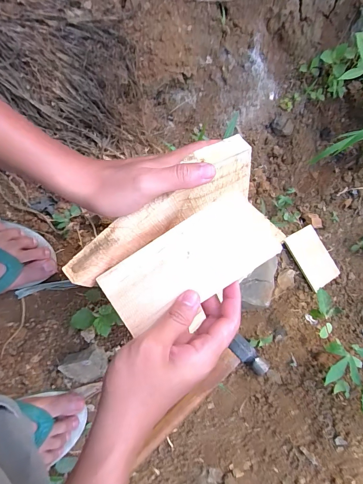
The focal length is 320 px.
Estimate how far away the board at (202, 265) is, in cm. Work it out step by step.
Edge pixels: (117, 313), (265, 217)
Actual size: about 16.2 cm
Size in pixels = sqrt((265 - 117)^2 + (313 - 217)^2) = 176 px
Depth = focal length * actual size / size in pixels = 320 * 16.2 / 176 = 29.5 cm
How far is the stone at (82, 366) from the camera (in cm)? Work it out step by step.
Edge pixels: (58, 366), (107, 366)
Actual size: about 7.3 cm
Size in pixels = 107 - 58 = 49 px
Depth = focal length * actual size / size in pixels = 320 * 7.3 / 49 = 47.7 cm
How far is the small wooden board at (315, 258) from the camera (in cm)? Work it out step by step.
Edge pixels: (296, 231), (327, 284)
Actual size: about 10.8 cm
Size in pixels = sqrt((327 - 296)^2 + (284 - 231)^2) = 61 px
Depth = focal length * actual size / size in pixels = 320 * 10.8 / 61 = 56.7 cm
